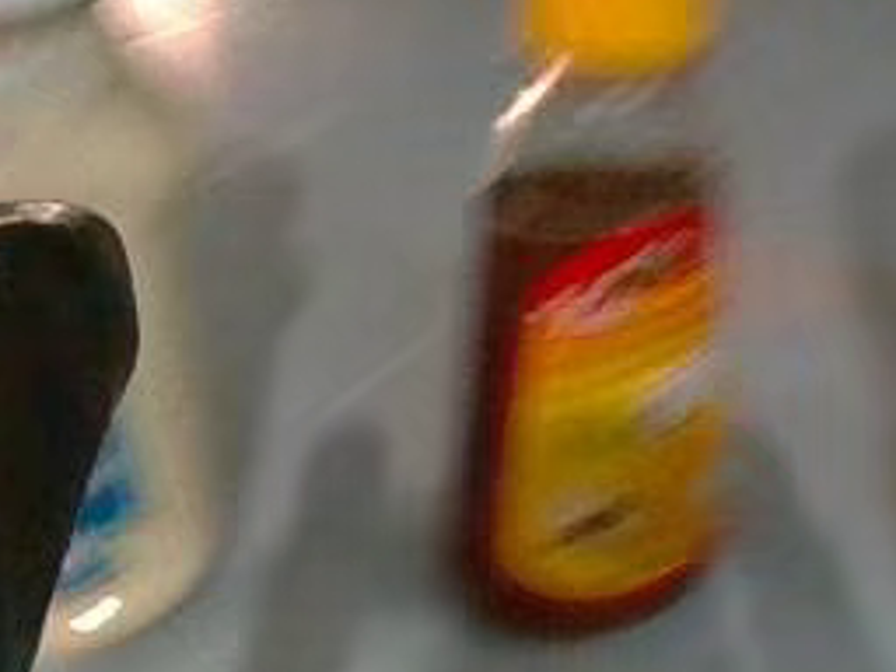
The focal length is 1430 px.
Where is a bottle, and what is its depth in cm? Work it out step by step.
Location: (589, 446)
Edges: (496, 167), (709, 175)
Size in the image = sqrt((709 - 496)^2 + (175 - 167)^2) = 213 px
Actual size ≈ 3.6 cm
Depth = focal length * actual size / size in the image = 1430 * 3.6 / 213 = 24.2 cm
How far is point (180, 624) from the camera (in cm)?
26.6
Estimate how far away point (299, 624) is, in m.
0.268
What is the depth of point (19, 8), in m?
0.208
